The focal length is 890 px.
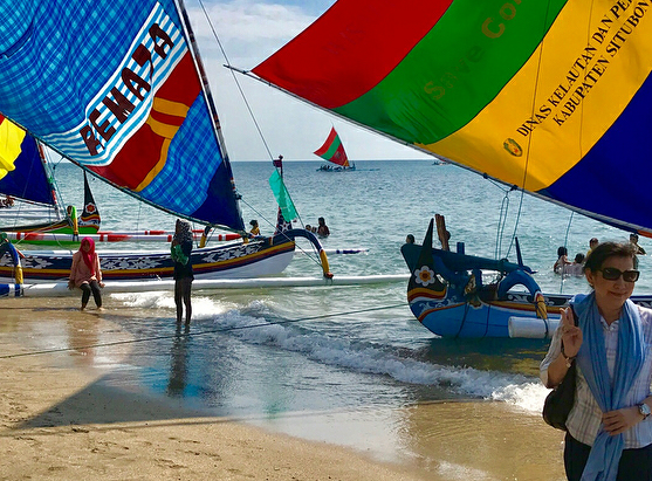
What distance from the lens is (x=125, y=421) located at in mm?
8788

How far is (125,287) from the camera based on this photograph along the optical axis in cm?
1913

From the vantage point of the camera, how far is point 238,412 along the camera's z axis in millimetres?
9839

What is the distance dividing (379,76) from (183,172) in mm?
6376

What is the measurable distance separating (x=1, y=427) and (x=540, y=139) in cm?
777

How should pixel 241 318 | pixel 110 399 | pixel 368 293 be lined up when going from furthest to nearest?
1. pixel 368 293
2. pixel 241 318
3. pixel 110 399

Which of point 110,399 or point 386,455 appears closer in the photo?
point 386,455

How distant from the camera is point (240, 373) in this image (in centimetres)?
1214

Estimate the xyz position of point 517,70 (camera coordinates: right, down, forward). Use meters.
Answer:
(2.57, -2.28, 11.93)

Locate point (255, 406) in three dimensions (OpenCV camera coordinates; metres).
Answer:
(-0.81, 1.90, 10.19)

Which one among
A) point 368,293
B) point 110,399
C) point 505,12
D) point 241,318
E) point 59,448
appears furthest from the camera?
point 368,293

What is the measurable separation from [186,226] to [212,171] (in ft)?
5.40

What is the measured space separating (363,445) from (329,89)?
6.28m

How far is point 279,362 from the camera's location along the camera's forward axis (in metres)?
13.3

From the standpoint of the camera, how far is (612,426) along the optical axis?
3.91 m

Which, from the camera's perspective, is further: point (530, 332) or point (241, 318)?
point (241, 318)

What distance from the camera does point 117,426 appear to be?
851 centimetres

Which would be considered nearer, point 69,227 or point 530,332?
point 530,332

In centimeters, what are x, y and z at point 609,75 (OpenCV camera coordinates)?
(362, -212, 1145)

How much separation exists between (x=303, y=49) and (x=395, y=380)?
16.5 feet

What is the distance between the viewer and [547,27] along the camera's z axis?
11.6 m

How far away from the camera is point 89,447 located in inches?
294

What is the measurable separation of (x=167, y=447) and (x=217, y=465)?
0.68 meters
